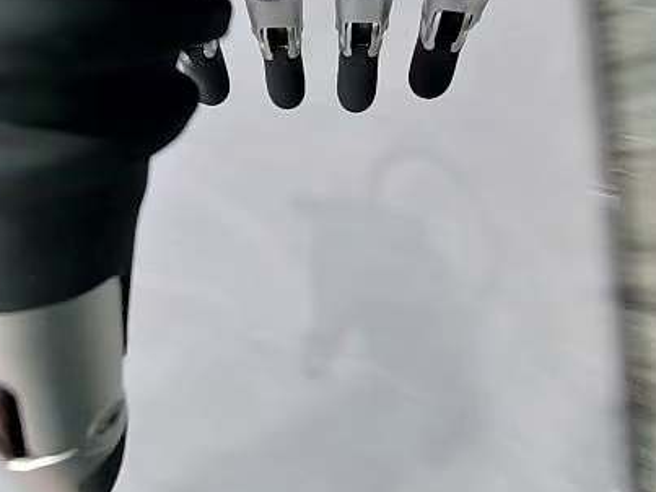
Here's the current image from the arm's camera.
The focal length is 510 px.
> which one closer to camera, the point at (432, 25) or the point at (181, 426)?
The point at (432, 25)
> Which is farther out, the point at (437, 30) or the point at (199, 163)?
The point at (199, 163)
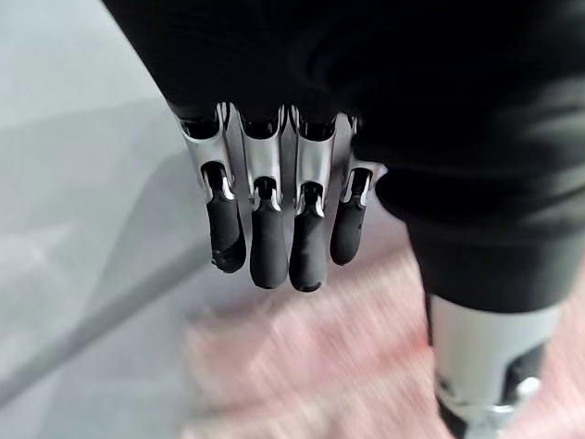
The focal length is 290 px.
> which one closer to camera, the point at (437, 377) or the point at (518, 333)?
The point at (518, 333)
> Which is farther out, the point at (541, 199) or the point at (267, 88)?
The point at (267, 88)
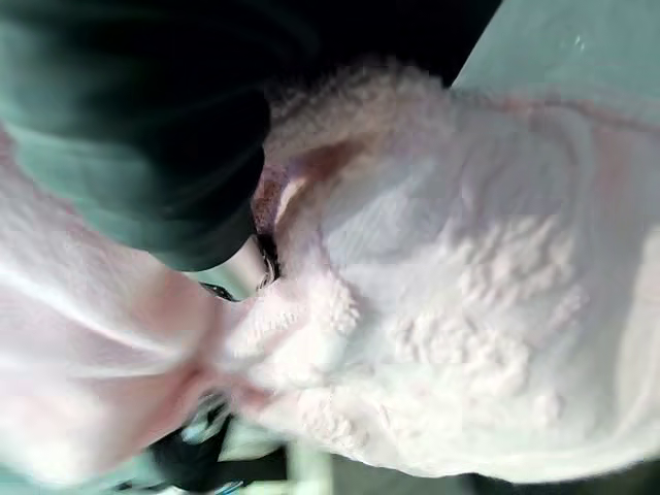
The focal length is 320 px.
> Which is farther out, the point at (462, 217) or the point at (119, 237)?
The point at (462, 217)
